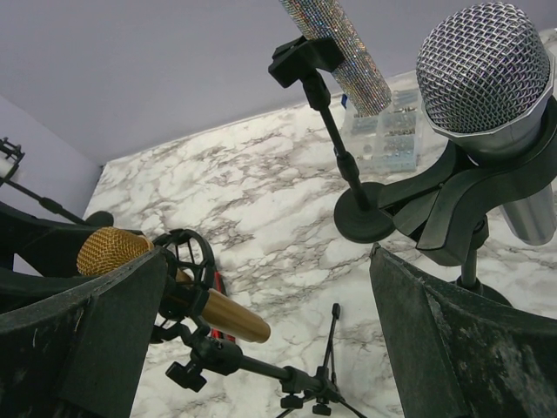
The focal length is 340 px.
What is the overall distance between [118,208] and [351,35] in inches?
29.78

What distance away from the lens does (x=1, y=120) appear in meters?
0.821

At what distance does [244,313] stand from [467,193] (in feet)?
0.844

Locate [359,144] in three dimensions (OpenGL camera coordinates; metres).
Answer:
(0.146, 0.123, -0.639)

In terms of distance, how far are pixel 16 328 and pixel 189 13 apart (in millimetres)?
692

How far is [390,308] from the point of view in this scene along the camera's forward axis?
122 mm

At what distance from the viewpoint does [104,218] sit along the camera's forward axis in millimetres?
849

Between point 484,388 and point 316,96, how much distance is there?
1.090 feet

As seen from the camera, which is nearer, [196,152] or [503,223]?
[503,223]

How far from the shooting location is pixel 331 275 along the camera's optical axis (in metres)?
0.534

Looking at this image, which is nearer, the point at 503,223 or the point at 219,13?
the point at 503,223

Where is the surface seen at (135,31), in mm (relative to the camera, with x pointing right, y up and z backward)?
(-287, 353, -667)

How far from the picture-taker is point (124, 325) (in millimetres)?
110

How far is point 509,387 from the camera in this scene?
6.1cm

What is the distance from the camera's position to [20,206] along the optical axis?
2.691 feet

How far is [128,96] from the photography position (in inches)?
31.98

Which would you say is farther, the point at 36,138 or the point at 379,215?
the point at 36,138

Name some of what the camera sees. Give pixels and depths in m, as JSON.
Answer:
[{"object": "silver-headed mic", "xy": [483, 78], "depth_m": 0.120}]
